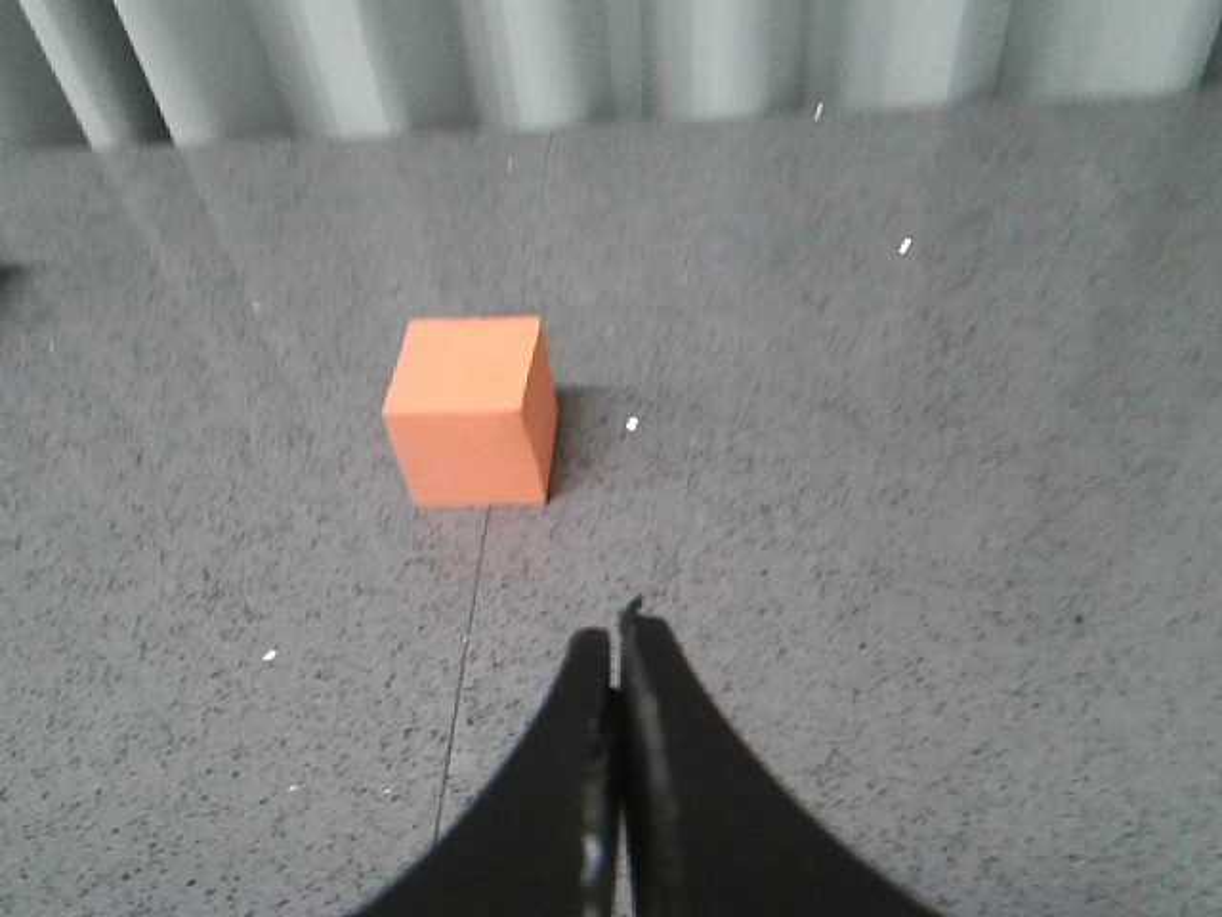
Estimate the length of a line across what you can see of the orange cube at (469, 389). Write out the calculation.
Real span ≈ 8.3 cm
Endpoints: (468, 317), (472, 502)
Span in the image = √((472 − 468)² + (502 − 317)²) = 185 px
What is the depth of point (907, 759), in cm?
33.1
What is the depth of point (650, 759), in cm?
8.3
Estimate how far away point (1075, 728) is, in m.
0.334
